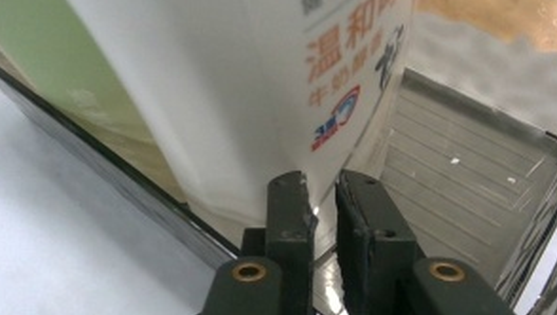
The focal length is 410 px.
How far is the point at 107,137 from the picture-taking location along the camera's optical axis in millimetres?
134

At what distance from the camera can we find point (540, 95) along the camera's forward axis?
18.9cm

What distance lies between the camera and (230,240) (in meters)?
0.09

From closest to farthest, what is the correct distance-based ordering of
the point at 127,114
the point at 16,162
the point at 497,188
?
the point at 127,114
the point at 497,188
the point at 16,162

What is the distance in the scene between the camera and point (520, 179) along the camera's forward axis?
0.618ft

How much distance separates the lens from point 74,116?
139mm

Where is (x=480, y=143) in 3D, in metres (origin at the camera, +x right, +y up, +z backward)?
(0.099, 0.007, -0.201)

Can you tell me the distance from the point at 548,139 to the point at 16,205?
0.878 feet

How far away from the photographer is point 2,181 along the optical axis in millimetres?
220

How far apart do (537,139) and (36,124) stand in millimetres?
266

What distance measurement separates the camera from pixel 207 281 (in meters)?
0.18

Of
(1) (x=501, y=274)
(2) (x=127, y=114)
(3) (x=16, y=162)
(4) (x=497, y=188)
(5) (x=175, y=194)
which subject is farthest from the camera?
(3) (x=16, y=162)

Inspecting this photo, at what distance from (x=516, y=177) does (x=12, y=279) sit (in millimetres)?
239

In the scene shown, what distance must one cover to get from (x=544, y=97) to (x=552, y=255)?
72 millimetres

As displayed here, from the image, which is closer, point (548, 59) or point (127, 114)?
point (127, 114)

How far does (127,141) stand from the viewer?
0.14 metres

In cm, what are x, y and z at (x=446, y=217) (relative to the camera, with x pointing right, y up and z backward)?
(7.6, -2.7, -18.3)

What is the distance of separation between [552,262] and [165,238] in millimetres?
169

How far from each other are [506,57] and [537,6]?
0.03 m

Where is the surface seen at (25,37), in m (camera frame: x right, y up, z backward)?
(-0.068, 0.032, -0.113)

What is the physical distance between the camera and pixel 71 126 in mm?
133

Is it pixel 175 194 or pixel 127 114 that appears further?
pixel 127 114

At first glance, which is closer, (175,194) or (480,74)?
(175,194)
